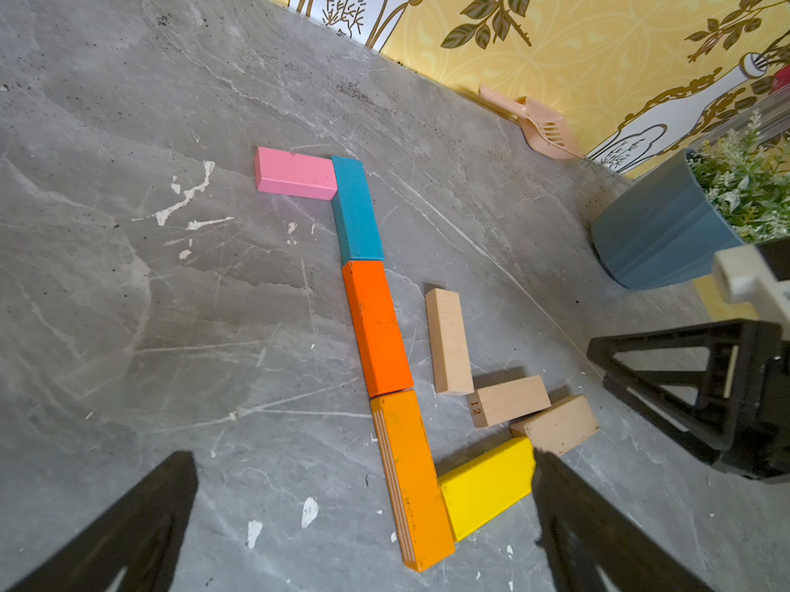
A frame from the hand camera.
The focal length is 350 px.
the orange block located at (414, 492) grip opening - 3.1 centimeters
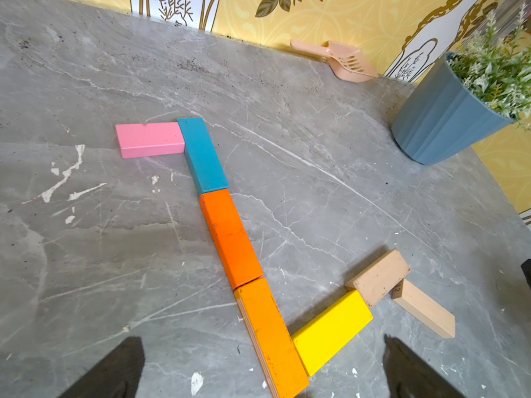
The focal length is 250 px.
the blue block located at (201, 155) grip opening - 3.2 centimeters
